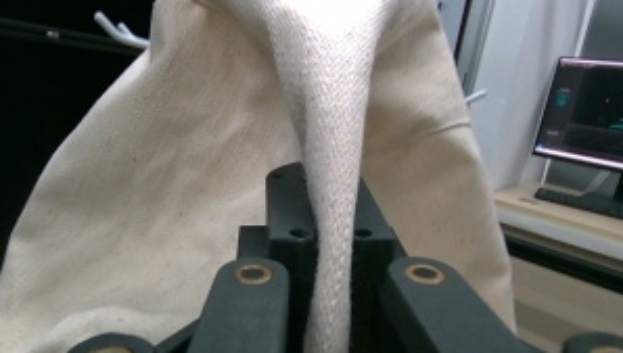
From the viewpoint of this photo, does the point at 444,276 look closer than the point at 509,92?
Yes

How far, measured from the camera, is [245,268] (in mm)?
73

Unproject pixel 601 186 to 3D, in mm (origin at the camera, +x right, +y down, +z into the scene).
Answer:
(1130, 41, 1883)

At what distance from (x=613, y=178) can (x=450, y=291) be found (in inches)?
83.54

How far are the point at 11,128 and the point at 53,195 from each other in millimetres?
1055

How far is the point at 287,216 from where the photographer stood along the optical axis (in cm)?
8.7

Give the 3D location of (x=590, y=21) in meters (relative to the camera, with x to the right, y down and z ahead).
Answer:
(1.085, -0.606, 1.867)

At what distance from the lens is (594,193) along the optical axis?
1.731 meters

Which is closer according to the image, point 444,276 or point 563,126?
point 444,276

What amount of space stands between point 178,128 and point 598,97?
1.793 meters

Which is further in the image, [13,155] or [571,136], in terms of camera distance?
[571,136]

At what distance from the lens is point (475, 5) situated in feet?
4.579

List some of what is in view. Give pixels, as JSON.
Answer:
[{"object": "cloth bag", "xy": [329, 184]}]

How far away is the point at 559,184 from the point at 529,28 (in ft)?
2.758

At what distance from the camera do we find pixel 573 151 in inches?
65.81

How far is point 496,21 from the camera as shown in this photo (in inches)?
55.06

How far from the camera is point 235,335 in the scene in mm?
57

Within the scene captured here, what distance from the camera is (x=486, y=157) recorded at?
146.3 centimetres
